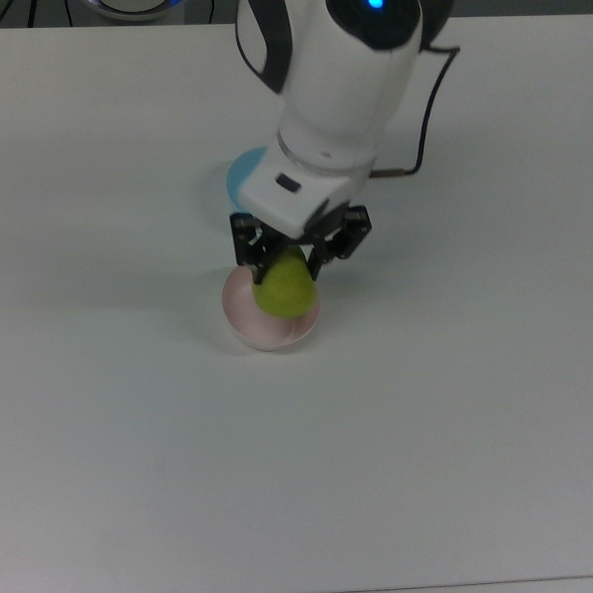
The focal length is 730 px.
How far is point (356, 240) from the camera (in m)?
0.741
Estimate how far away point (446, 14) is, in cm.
60.3
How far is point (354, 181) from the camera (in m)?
0.608
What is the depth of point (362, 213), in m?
0.728
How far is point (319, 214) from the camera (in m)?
0.609
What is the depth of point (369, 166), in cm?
60.3
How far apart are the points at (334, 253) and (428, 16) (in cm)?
25.5
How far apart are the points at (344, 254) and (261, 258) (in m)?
0.088
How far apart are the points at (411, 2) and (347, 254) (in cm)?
30.2
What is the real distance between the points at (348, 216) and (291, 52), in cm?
21.5
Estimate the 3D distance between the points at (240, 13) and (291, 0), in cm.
6.9
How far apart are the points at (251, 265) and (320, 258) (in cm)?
7.3
